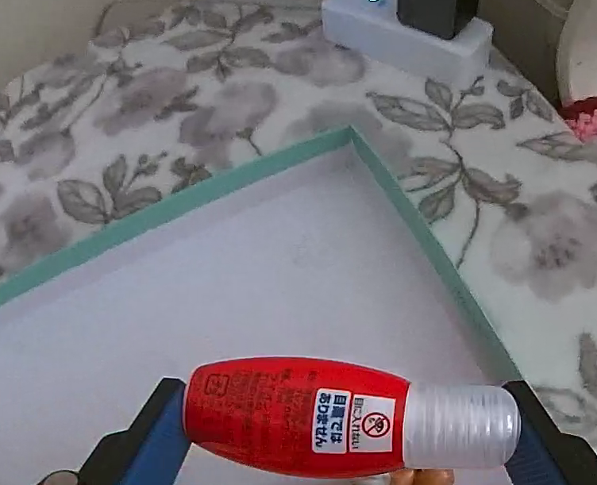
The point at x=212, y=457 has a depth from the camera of 20.2 centimetres.
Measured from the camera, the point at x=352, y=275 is 23.7 centimetres away.
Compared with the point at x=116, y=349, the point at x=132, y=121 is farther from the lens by 9.3 centimetres.
